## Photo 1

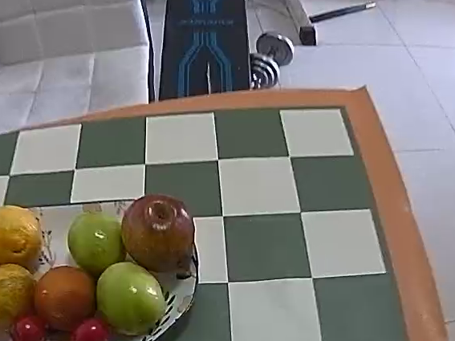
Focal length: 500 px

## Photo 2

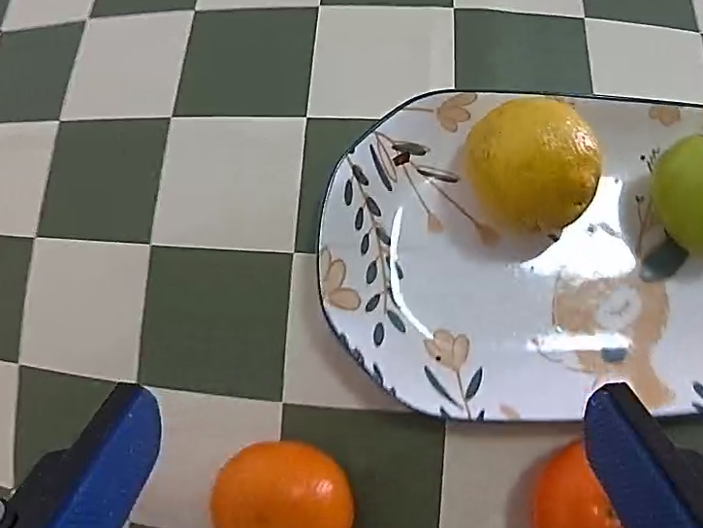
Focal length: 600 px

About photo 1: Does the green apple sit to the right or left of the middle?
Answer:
Left.
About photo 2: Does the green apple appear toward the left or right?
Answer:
Right.
